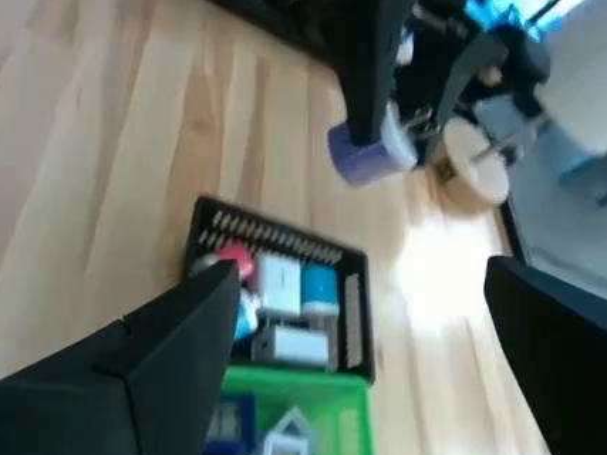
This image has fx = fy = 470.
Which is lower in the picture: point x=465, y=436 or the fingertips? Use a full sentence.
In the picture, point x=465, y=436 appears lower than the fingertips.
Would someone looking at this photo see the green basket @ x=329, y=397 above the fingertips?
No.
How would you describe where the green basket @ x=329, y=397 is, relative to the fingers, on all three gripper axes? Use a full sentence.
The displacement from the fingertips to the green basket in the end-effector frame is 1.3 cm to the left, 19.2 cm down and 17.0 cm forward.
